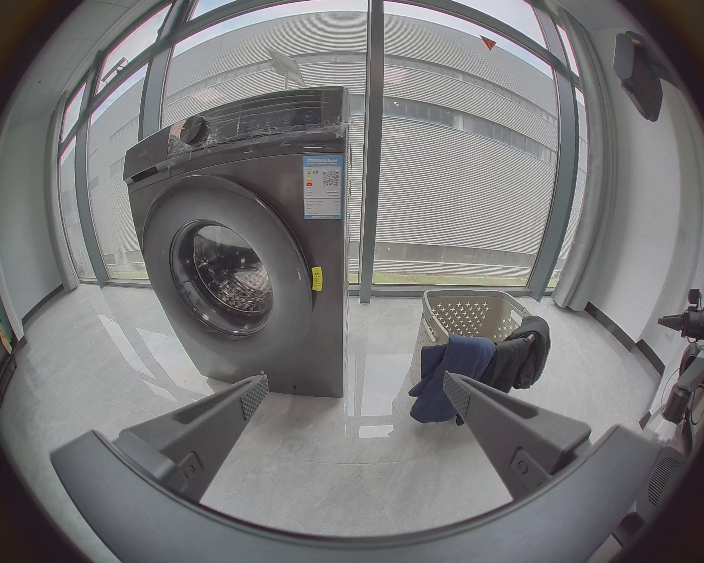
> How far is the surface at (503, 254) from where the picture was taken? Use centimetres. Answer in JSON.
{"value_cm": 119.2}
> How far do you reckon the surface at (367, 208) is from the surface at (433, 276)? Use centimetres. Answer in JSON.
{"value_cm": 69.6}
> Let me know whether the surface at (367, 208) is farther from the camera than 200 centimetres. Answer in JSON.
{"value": false}
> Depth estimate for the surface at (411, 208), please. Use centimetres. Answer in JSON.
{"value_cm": 106.4}
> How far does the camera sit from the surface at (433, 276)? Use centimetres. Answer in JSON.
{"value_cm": 127.5}
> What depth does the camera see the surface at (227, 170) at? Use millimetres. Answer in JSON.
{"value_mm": 284}
